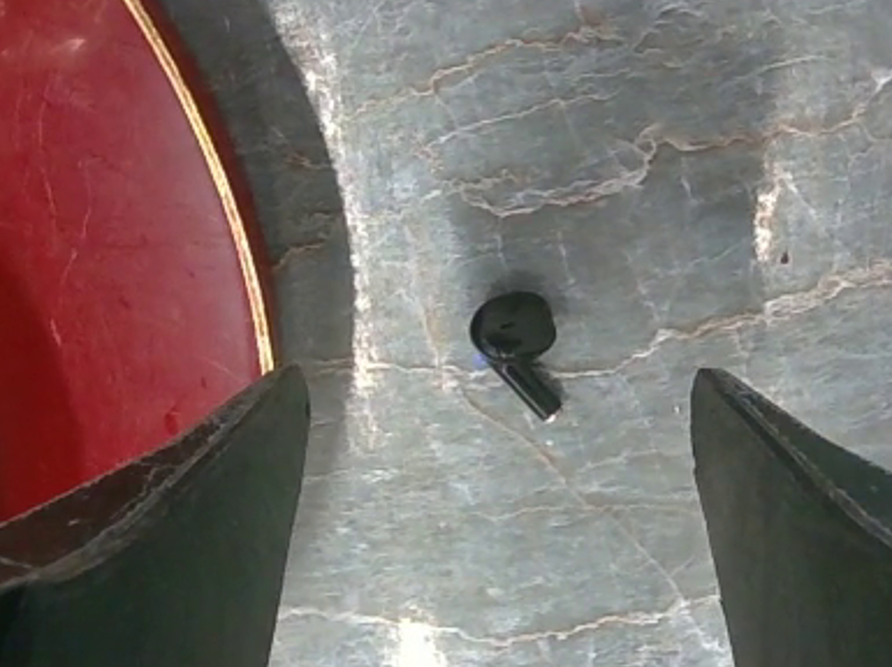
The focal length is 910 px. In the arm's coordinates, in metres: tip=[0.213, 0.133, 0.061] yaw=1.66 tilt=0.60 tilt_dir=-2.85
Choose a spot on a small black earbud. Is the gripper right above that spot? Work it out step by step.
Small black earbud: pixel (510, 330)
Spot straight below the gripper: (530, 302)
Error right in the image ≈ -0.004 m
Error up in the image ≈ -0.006 m
Image right, in the arm's axes = (cos(yaw), sin(yaw)) = (cos(1.66), sin(1.66)) = (-0.089, 0.996)
Image up, in the arm's axes = (-sin(yaw), cos(yaw)) = (-0.996, -0.089)
Move = error right × image right + error up × image up = -0.004 × (-0.089, 0.996) + (-0.006) × (-0.996, -0.089) = (0.006, -0.003) m
New position = tip + move = (0.213, 0.133) + (0.006, -0.003) = (0.219, 0.130) m
Distance to move = √(0.006² + (-0.003)²) = 0.007 m
Lined up (within 0.02 m)? 0.007 < 0.02, so yes
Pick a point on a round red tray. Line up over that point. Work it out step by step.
Round red tray: pixel (17, 272)
Spot straight below the gripper: (530, 302)
Error right in the image ≈ -0.119 m
Error up in the image ≈ 0.003 m
Image right, in the arm's axes = (cos(yaw), sin(yaw)) = (cos(1.66), sin(1.66)) = (-0.089, 0.996)
Image up, in the arm's axes = (-sin(yaw), cos(yaw)) = (-0.996, -0.089)
Move = error right × image right + error up × image up = -0.119 × (-0.089, 0.996) + 0.003 × (-0.996, -0.089) = (0.008, -0.119) m
New position = tip + move = (0.213, 0.133) + (0.008, -0.119) = (0.221, 0.014) m
Distance to move = √(0.008² + (-0.119)²) = 0.119 m
Already lined up (within 0.02 m)? 0.119 ≥ 0.02, so no
